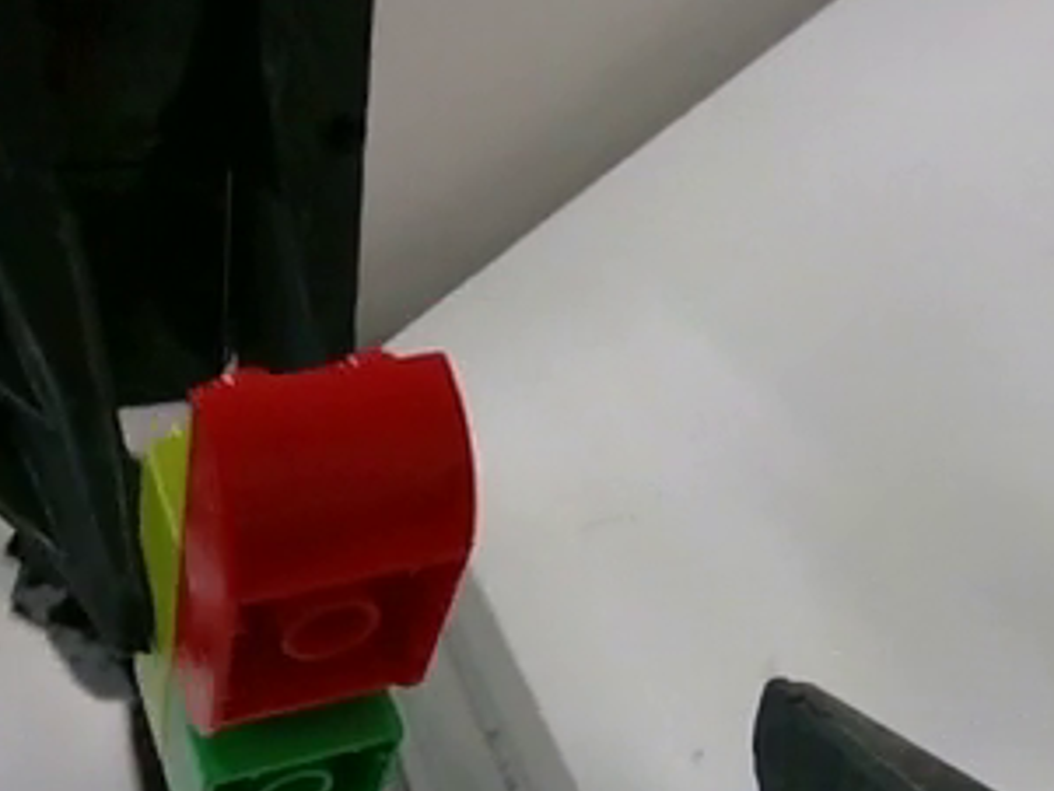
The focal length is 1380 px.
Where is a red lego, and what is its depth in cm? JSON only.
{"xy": [330, 474], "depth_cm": 15.7}
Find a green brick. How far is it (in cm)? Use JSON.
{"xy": [292, 778], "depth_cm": 21.2}
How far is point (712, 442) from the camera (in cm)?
58.9
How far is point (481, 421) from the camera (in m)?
0.71
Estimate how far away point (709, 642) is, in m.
0.52
